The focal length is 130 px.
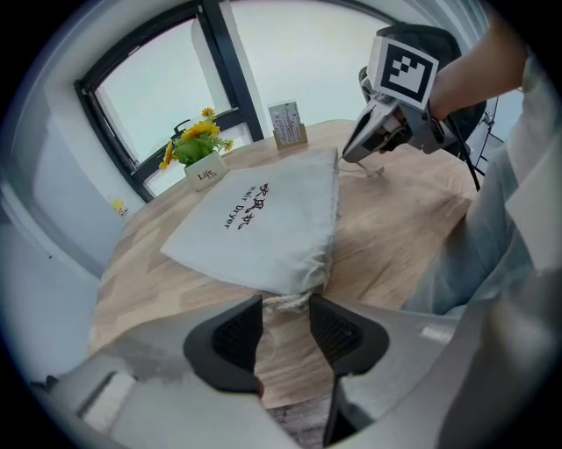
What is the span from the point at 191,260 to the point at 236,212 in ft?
0.34

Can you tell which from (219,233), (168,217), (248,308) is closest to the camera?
(248,308)

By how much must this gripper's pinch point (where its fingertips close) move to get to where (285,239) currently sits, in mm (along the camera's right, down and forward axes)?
(-6, -39, 42)

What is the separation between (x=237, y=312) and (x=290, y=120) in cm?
47.9

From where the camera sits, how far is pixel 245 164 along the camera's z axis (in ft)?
1.24

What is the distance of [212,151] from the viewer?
12.25 inches

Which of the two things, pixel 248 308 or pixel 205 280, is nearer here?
pixel 248 308

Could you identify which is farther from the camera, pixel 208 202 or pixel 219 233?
pixel 208 202

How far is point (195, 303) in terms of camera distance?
131 mm

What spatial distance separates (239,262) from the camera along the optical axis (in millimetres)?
150

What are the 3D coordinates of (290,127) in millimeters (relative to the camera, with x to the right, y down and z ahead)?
(20, -317, 362)

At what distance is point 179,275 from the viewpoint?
0.16m

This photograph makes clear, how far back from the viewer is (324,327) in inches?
2.91

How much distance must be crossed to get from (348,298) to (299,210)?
0.389 feet

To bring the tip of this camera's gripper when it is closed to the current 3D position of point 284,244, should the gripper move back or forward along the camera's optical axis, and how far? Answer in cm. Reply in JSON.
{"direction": "forward", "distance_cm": 3.9}

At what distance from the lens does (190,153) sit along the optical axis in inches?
10.94

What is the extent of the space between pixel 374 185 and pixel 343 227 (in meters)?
0.11

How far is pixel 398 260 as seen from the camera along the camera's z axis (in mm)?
109

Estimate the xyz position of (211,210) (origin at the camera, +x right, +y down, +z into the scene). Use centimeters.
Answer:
(-14.1, -3.2, 23.7)

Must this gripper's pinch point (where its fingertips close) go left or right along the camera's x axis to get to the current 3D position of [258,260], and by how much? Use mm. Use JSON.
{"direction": "left", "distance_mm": 36}

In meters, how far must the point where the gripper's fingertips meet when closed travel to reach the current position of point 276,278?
0.02

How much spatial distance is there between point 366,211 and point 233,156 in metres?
0.54

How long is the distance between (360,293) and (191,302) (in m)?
0.19

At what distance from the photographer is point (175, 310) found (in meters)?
0.13

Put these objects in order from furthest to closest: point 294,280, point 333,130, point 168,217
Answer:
point 333,130 → point 168,217 → point 294,280

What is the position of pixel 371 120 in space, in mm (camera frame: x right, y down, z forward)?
(123, -149, 134)

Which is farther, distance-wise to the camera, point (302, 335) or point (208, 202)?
point (208, 202)
